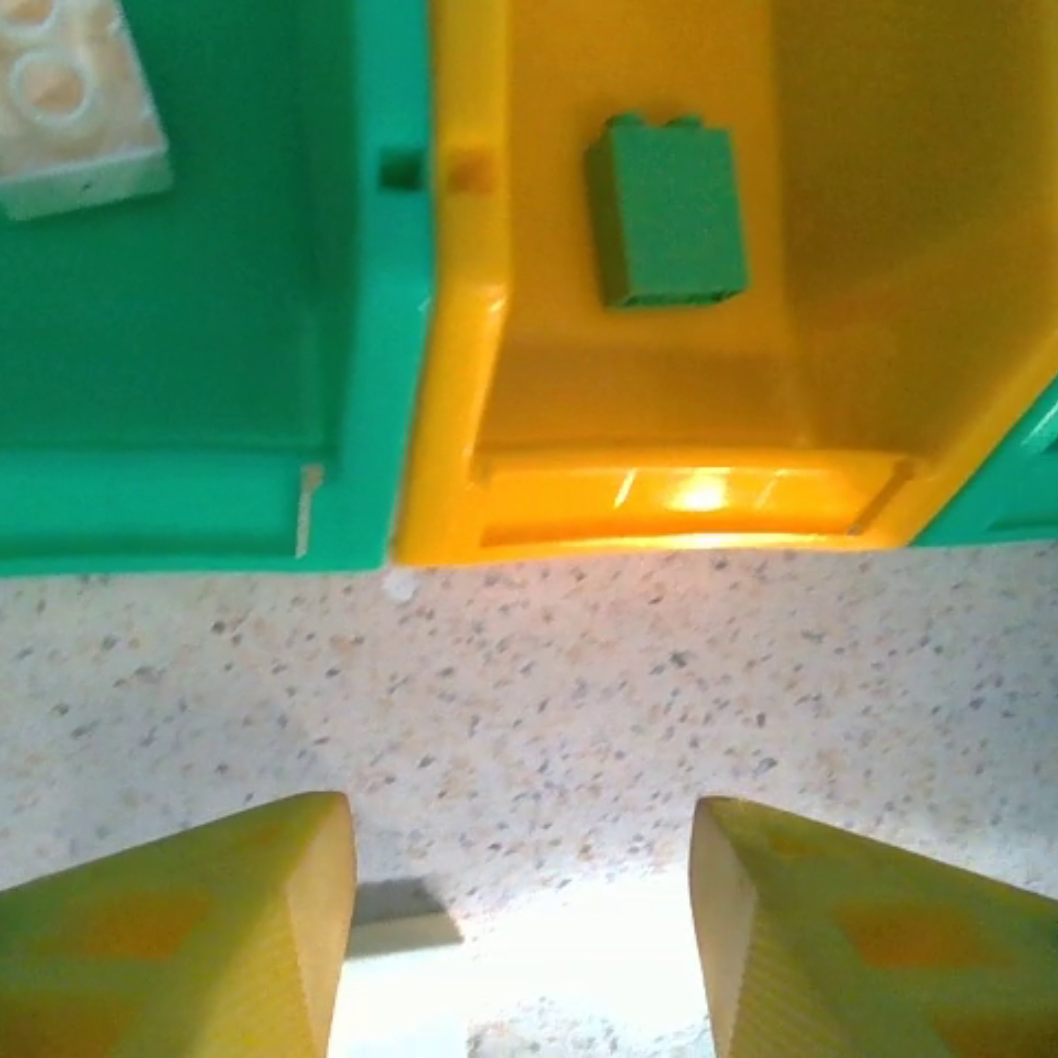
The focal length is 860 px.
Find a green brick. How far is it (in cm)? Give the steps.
Position in the image: (668, 210)
Opposite edges: (656, 123), (676, 305)
Apparent span = sqrt((676 - 656)^2 + (305 - 123)^2) = 183 px
Real span ≈ 4.1 cm
Distance = focal length * real span / apparent span = 860 * 4.1 / 183 = 19.3 cm
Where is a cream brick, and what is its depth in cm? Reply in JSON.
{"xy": [42, 93], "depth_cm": 15.1}
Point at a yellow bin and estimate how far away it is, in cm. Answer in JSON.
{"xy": [907, 289], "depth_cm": 19.1}
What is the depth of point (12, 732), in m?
0.17
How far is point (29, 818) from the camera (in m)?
0.17
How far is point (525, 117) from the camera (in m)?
0.20
